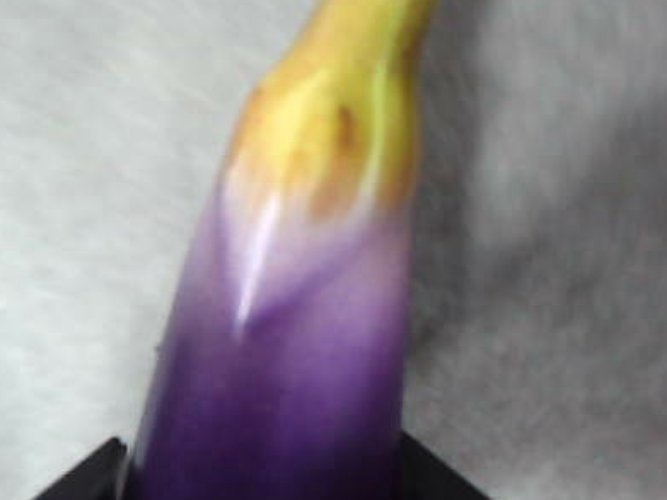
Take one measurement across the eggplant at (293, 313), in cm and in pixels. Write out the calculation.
Real size ≈ 2.9 cm
Edge pixels: (175, 304), (406, 323)
Apparent size = sqrt((406 - 175)^2 + (323 - 304)^2) = 232 px
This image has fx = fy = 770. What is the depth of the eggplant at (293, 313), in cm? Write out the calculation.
Depth = focal length * real size / apparent size = 770 * 2.9 / 232 = 9.6 cm
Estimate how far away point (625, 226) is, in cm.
10.8
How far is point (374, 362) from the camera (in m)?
0.092
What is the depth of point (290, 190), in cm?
8.9
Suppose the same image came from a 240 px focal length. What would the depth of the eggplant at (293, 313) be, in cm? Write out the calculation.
Depth = focal length * real size / apparent size = 240 * 2.9 / 232 = 3.0 cm
